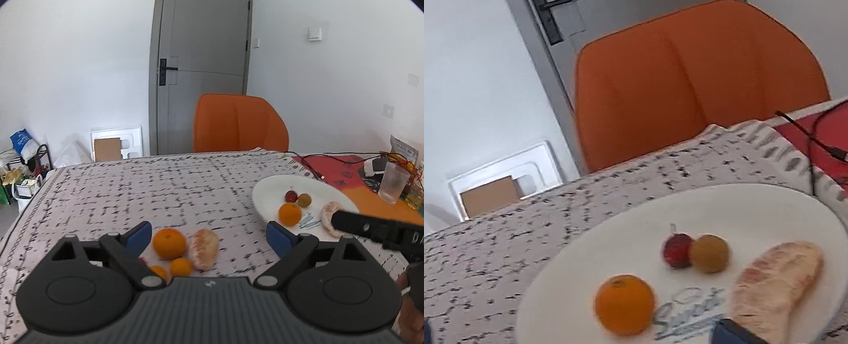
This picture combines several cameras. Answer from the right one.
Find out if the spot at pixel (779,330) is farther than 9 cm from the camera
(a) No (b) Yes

(b)

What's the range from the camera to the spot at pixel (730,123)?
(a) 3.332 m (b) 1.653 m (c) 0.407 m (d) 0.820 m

(d)

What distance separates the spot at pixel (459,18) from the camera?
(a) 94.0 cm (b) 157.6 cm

(b)

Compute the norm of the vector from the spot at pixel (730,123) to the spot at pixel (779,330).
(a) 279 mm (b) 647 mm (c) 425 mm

(b)

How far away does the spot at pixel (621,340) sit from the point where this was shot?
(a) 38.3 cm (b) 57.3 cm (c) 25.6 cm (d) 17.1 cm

(c)

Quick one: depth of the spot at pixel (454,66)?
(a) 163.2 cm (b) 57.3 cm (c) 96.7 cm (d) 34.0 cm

(a)

